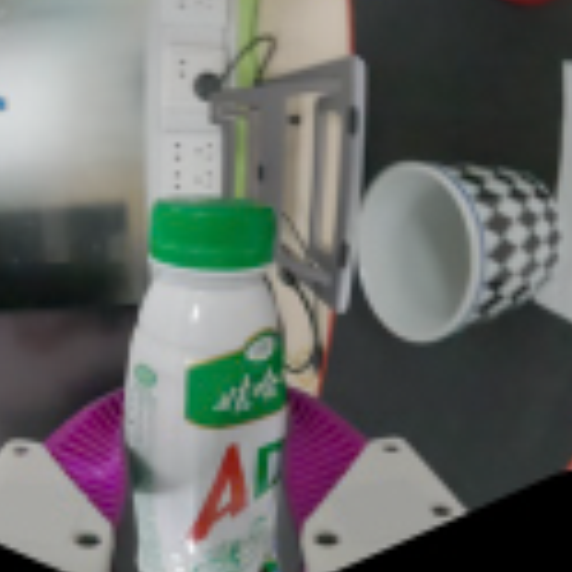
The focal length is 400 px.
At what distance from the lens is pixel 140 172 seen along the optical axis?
20.04 inches

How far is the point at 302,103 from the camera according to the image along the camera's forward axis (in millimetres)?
402

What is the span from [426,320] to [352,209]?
0.190m

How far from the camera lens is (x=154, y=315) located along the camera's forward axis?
97mm

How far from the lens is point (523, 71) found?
0.178 metres

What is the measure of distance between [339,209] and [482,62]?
192 mm

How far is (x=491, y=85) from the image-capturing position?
0.669ft

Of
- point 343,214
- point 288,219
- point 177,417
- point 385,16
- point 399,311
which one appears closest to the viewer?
point 177,417

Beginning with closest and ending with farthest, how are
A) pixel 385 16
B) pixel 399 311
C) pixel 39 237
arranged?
pixel 399 311, pixel 385 16, pixel 39 237

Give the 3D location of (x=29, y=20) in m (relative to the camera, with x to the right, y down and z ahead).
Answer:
(-0.311, -0.331, 0.348)

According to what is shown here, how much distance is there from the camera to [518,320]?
220mm

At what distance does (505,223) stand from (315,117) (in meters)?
0.274

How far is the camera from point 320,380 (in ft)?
1.469

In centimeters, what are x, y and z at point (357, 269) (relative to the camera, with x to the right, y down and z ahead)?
(6.7, -1.4, 37.4)

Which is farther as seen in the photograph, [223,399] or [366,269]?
[366,269]

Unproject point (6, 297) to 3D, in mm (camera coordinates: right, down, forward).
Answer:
(-405, 31, 493)

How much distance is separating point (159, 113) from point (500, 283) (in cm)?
45.2

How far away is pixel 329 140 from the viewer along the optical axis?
374 mm

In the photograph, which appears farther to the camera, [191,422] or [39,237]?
[39,237]

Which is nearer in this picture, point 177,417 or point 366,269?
point 177,417

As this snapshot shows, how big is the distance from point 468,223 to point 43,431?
1.843ft

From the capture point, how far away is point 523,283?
16.4cm

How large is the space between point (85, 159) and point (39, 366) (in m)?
0.288
